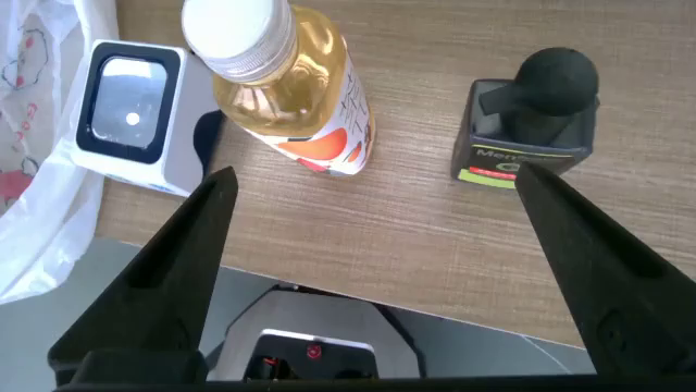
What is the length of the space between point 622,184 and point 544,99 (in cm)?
16.6

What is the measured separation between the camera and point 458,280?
0.265 m

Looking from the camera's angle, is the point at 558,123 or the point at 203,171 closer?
the point at 558,123

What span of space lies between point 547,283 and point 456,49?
0.658 feet

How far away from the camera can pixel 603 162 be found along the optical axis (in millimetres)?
265

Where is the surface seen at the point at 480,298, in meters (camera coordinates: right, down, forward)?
(0.098, 0.077, 0.260)

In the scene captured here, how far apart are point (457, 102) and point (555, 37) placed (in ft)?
0.317

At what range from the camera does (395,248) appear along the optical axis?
0.909ft

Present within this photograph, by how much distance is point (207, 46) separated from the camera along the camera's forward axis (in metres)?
0.120

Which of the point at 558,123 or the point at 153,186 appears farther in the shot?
the point at 153,186

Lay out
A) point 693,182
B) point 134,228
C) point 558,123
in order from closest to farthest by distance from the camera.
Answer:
point 558,123, point 693,182, point 134,228

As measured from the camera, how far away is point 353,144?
8.82 inches

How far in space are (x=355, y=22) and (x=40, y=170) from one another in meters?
0.302

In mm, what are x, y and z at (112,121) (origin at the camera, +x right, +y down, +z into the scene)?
(-185, -58, 279)

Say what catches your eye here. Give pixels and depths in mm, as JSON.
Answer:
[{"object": "drink bottle", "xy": [294, 93], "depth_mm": 153}, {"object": "dark bottle", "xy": [534, 120], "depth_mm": 159}]

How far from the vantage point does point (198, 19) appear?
0.120m

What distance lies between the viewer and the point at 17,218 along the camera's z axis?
0.946 feet

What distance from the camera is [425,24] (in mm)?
312
